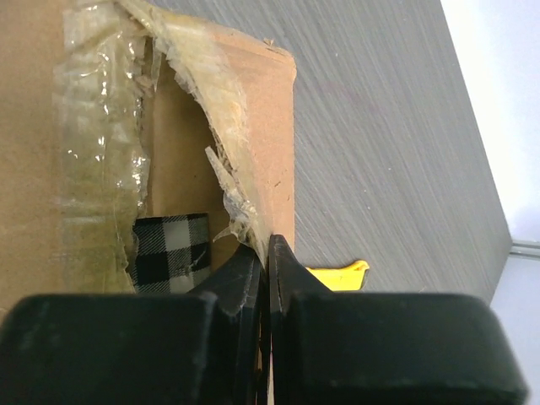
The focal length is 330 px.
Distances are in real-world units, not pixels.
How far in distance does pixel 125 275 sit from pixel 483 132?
671mm

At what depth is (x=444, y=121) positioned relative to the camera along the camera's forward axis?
50.6 cm

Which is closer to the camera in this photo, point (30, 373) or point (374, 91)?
point (30, 373)

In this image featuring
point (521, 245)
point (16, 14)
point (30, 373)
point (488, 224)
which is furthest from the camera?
point (521, 245)

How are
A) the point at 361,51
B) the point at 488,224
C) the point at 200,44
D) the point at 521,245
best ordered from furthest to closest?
the point at 521,245 > the point at 488,224 > the point at 361,51 > the point at 200,44

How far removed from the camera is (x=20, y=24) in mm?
94

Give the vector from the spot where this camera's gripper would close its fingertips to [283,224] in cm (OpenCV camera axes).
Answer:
(0.8, -0.7, 0.7)

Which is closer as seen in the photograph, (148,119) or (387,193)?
(148,119)

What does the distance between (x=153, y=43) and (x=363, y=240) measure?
330mm

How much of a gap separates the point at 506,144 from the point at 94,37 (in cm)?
70.3

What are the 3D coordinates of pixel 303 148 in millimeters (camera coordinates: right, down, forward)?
(31, -53, 325)

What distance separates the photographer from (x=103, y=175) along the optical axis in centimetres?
10.9

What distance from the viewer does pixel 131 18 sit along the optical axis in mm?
109

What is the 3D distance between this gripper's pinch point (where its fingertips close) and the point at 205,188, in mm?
36

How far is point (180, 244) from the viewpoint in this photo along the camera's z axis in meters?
0.133

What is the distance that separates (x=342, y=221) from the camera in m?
0.364

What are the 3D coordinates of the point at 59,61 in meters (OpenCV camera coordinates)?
(-0.064, -0.043, 0.099)

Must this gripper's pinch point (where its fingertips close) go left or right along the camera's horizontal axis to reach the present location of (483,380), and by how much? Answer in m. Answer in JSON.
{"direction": "right", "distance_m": 0.022}

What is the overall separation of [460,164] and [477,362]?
596 mm

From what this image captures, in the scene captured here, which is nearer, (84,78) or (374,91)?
(84,78)

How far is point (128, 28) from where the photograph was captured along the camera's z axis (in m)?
0.109

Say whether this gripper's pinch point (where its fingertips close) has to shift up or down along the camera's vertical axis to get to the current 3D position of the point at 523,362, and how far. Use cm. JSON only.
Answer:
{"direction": "down", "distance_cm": 26.3}

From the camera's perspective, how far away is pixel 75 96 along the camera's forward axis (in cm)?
10.2

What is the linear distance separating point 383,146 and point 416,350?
40.6 cm

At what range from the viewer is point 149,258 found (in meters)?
0.124

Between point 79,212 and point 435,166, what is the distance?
498 mm

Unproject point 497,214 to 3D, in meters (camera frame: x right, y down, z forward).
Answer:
(0.453, 0.025, 0.655)
